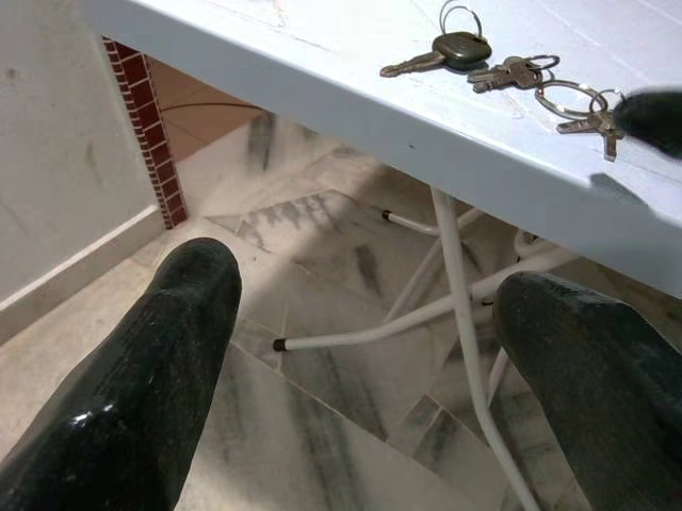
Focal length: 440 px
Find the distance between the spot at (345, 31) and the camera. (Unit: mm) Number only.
292
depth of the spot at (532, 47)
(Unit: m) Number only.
0.297
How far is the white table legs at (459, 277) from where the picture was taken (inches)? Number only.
22.7
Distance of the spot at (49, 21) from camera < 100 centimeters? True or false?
True
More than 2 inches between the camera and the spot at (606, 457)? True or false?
True
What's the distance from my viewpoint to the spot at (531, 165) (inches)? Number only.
8.3
